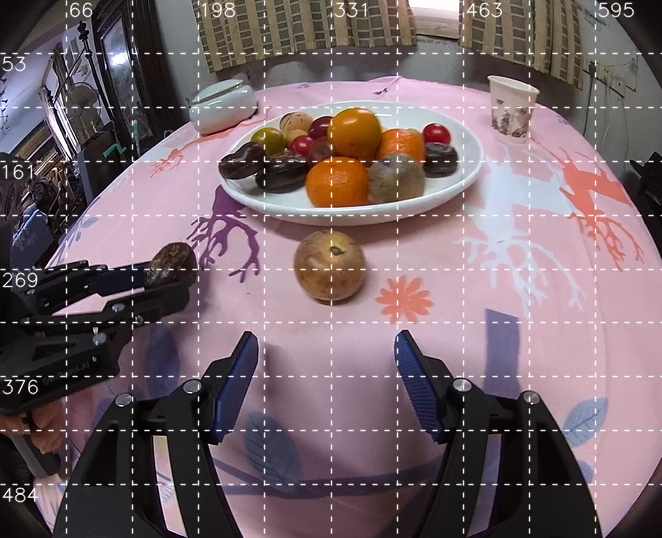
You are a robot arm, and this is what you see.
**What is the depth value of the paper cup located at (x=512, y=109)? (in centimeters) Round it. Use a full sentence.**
The distance from the camera to the paper cup located at (x=512, y=109) is 21cm.

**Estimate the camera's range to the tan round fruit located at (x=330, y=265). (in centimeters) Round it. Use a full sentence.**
The picture puts the tan round fruit located at (x=330, y=265) at a depth of 13cm.

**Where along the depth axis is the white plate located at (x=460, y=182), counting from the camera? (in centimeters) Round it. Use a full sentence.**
From where the picture was taken, the white plate located at (x=460, y=182) is about 15cm away.

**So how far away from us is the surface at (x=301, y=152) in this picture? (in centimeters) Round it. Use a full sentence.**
The distance from the camera to the surface at (x=301, y=152) comes out to 22cm.

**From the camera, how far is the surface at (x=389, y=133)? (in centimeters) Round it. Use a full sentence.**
The distance from the camera to the surface at (x=389, y=133) is 17cm.

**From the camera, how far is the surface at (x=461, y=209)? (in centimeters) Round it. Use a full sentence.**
The distance from the camera to the surface at (x=461, y=209) comes out to 18cm.

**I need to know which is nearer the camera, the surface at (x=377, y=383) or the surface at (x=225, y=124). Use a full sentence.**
The nearer to the camera, of the surface at (x=377, y=383) and the surface at (x=225, y=124), is the surface at (x=377, y=383).

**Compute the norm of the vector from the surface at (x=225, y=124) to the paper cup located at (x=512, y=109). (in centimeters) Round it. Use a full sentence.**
In the real scene, the surface at (x=225, y=124) and the paper cup located at (x=512, y=109) are separated by 47cm, point to point.

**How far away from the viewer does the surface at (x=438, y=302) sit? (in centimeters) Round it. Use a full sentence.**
The surface at (x=438, y=302) has a depth from the camera of 14cm.

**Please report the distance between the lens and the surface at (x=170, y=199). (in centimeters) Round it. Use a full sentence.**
In camera coordinates, the surface at (x=170, y=199) has a depth of 26cm.

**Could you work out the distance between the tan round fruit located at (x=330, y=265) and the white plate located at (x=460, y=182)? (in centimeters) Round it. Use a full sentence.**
The tan round fruit located at (x=330, y=265) and the white plate located at (x=460, y=182) sit about 10cm from each other.

